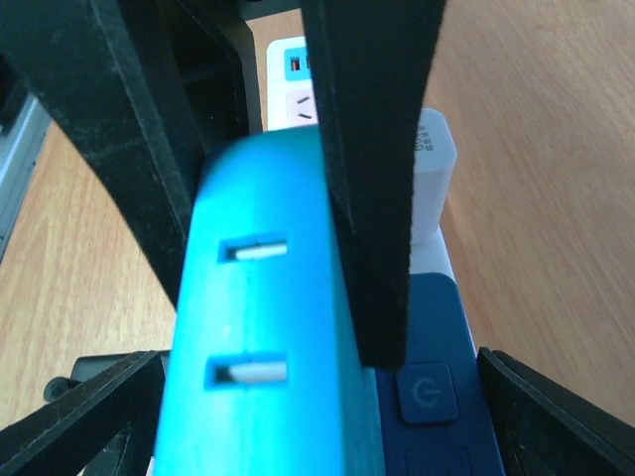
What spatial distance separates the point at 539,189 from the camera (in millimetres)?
214

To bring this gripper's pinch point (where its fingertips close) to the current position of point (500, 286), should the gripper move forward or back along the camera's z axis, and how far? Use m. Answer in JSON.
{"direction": "forward", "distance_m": 0.093}

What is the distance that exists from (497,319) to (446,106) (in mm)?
145

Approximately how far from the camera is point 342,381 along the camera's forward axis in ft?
0.118

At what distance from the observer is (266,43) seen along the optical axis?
1.026 feet

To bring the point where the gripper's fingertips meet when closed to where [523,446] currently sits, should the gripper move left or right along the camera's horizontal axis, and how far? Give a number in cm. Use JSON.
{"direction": "right", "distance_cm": 3.9}

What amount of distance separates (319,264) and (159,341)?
0.579ft

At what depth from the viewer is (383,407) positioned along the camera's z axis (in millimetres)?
85

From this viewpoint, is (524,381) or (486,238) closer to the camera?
(524,381)

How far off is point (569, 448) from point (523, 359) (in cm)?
12.3

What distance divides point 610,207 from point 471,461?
0.188m

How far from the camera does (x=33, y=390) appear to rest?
0.184 metres

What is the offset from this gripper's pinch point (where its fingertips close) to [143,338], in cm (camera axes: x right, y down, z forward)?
(-8.5, 1.7, 9.7)

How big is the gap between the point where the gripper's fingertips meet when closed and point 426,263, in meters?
0.085

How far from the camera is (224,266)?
0.041m

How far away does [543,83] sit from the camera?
10.15 inches

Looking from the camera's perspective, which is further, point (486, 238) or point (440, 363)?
point (486, 238)

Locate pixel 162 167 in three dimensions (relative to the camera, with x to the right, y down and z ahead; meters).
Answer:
(-0.018, -0.008, 0.045)

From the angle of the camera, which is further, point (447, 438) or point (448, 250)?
point (448, 250)

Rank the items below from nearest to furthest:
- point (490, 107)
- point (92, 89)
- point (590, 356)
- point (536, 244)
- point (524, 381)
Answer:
point (92, 89)
point (524, 381)
point (590, 356)
point (536, 244)
point (490, 107)

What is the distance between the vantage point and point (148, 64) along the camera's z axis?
0.138ft

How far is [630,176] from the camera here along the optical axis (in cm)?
21.3

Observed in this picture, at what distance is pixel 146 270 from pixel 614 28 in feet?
1.177

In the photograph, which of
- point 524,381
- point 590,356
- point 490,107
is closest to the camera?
point 524,381

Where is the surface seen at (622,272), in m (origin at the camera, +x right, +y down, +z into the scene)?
(0.148, 0.018, 0.185)

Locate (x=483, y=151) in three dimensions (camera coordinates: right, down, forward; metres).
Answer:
(0.101, -0.050, 0.233)

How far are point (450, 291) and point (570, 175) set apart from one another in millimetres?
169
